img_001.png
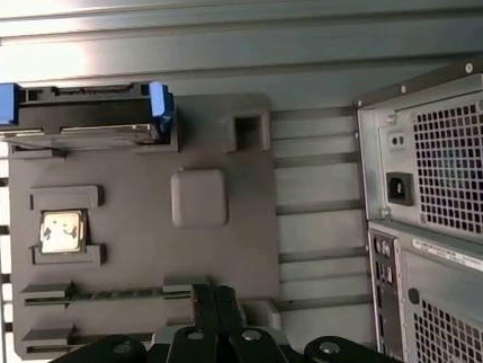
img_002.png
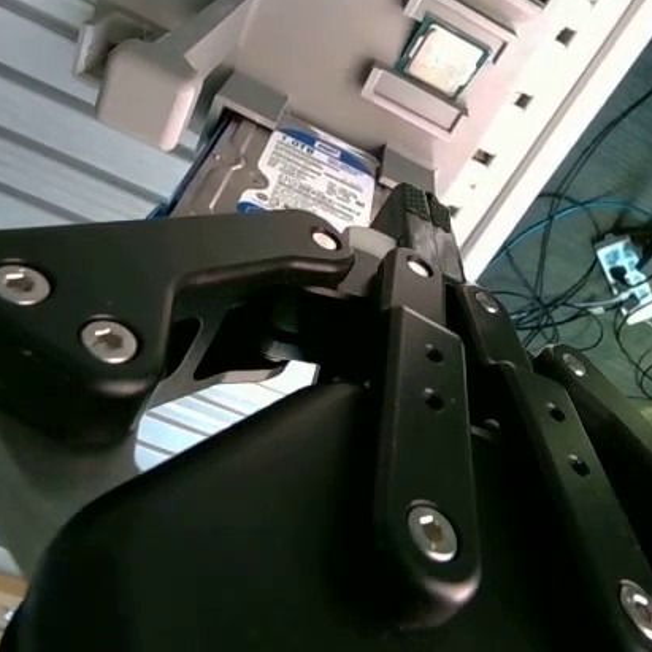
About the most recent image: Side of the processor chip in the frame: right.
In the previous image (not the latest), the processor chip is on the left.
